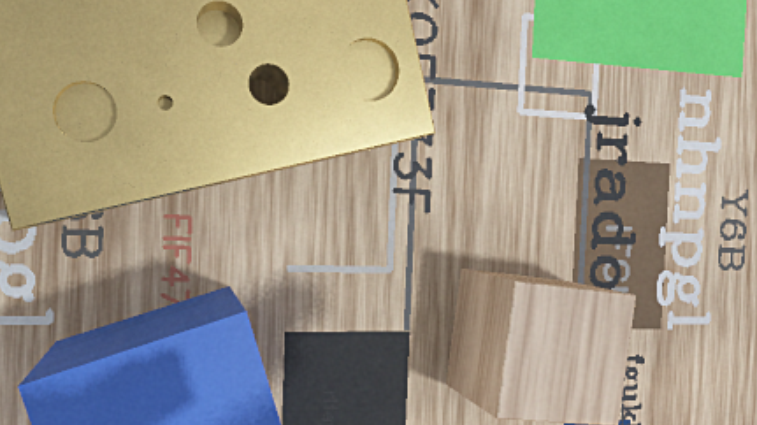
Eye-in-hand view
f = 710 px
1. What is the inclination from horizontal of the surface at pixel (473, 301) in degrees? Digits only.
90
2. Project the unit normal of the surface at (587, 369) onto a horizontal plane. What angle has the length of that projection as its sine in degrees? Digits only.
0
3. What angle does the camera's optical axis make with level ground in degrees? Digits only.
74
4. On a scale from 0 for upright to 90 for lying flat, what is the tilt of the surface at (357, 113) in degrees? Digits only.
90
